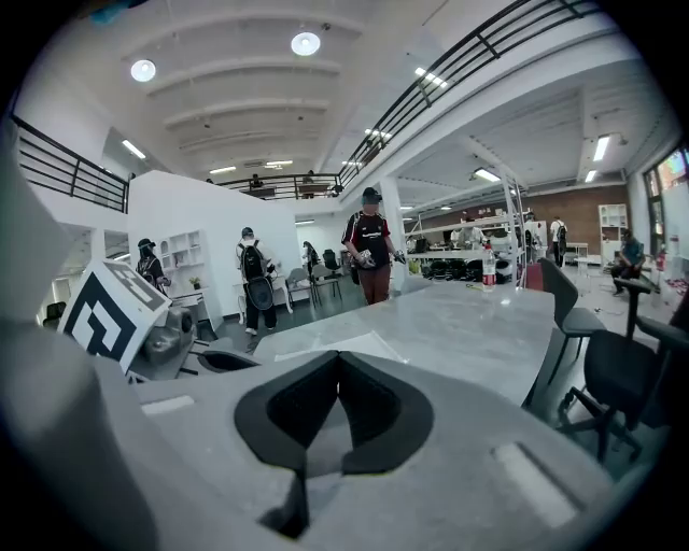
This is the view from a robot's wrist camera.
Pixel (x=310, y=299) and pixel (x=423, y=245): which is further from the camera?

Pixel (x=310, y=299).

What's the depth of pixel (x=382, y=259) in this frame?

1.60 m.

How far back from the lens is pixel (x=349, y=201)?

4.48 m.

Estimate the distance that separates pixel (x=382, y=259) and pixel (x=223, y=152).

7.31 m.

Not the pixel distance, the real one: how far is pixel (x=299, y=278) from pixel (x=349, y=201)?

2.75 m.

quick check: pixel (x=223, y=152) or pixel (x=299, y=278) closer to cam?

Pixel (x=299, y=278).

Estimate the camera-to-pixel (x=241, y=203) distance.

2.82 m.

